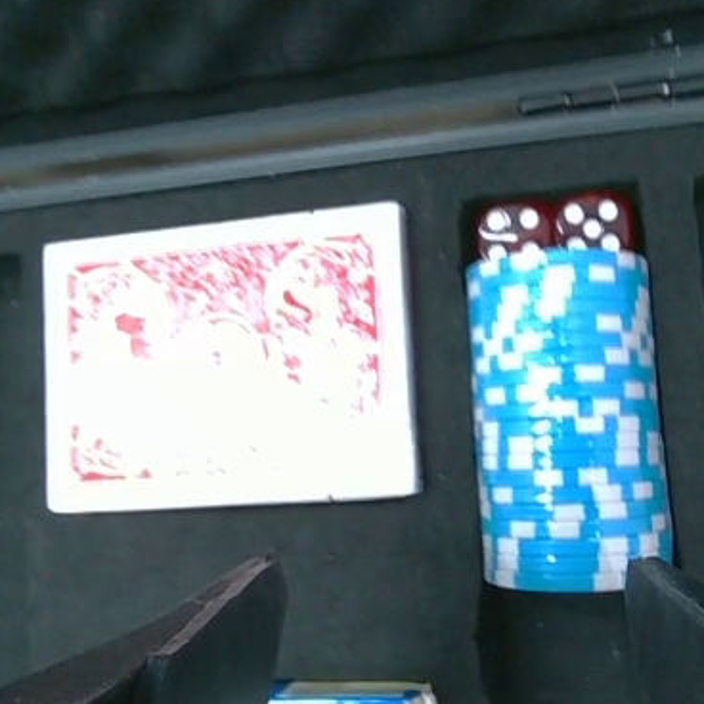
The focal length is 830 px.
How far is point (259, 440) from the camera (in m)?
0.187
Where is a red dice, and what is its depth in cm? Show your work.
Location: (595, 215)
Edges: (553, 220), (634, 220)
Size in pixels = 634 - 553 = 81 px
Actual size ≈ 1.7 cm
Depth = focal length · actual size / size in pixels = 830 · 1.7 / 81 = 17.4 cm
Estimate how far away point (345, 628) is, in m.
0.192
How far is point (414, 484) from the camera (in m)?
0.183
